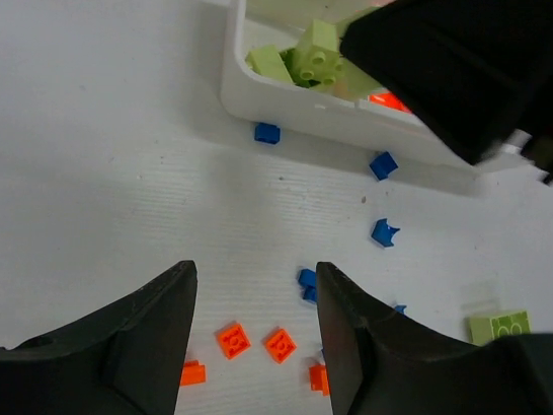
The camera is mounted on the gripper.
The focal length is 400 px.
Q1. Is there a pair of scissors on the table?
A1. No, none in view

Q2. camera to the tray at x=239, y=80 distance pls
A2. 8.8 inches.

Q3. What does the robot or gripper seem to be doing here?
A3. It seems to be sorting small toy blocks, perhaps into or out of the white bin.

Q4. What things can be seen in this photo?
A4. Toy blocks, a white bin, black gripper parts

Q5. How far back from the lens is the surface at x=391, y=153?
A5. 12.6 inches.

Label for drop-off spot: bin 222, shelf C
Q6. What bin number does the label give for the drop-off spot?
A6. 222

